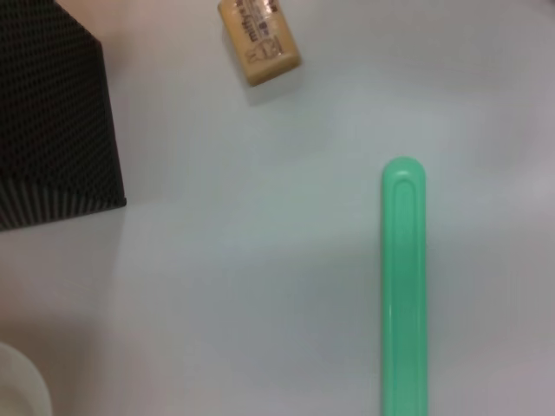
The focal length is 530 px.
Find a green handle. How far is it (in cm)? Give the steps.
Pixel: (403, 186)
Endpoints: (382, 287), (425, 286)
Apparent size = sqrt((425 - 382)^2 + (287 - 286)^2) = 43 px
Actual size: about 1.5 cm
Distance from the camera = focal length * actual size / apparent size = 530 * 1.5 / 43 = 18.5 cm
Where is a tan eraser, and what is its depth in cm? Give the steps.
Pixel: (257, 26)
Endpoints: (233, 44), (286, 23)
Apparent size = sqrt((286 - 233)^2 + (44 - 23)^2) = 57 px
Actual size: about 2.1 cm
Distance from the camera = focal length * actual size / apparent size = 530 * 2.1 / 57 = 19.5 cm
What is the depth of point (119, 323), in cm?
21.0
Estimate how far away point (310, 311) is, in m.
0.200
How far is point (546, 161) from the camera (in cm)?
19.2
